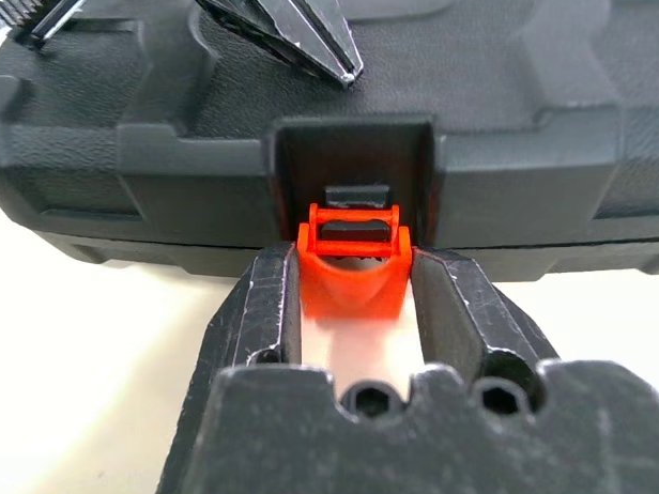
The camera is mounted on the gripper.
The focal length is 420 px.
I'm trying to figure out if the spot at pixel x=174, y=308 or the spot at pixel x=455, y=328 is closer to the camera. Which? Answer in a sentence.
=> The spot at pixel x=455, y=328 is the nearer one.
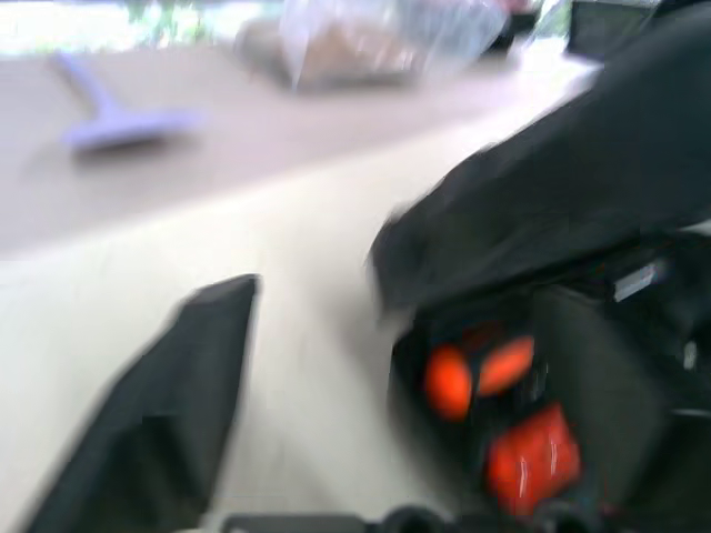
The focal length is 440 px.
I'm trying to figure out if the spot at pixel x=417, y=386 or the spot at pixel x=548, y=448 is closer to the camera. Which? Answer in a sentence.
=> The spot at pixel x=548, y=448 is the nearer one.
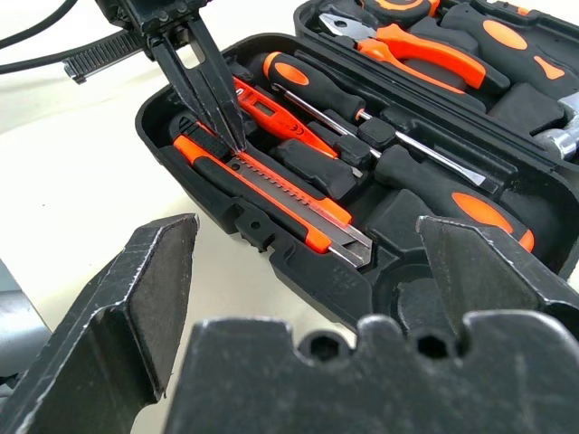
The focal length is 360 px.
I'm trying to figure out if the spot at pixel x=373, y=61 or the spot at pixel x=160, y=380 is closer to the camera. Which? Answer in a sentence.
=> The spot at pixel x=160, y=380 is the nearer one.
